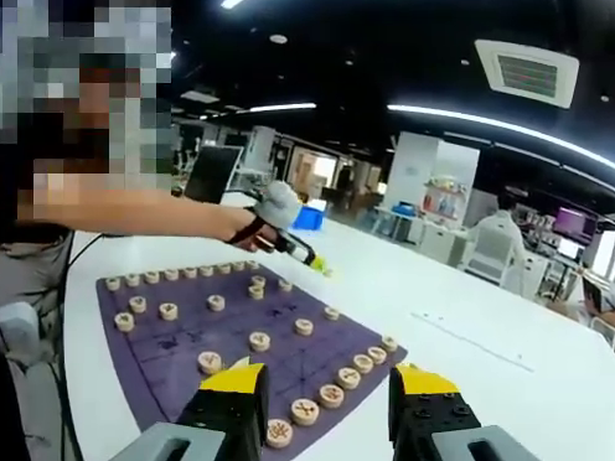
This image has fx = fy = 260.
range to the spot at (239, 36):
2669mm
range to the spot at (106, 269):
380mm
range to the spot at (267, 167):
5380mm
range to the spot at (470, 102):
2722mm
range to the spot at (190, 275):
448mm
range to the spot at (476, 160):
3396mm
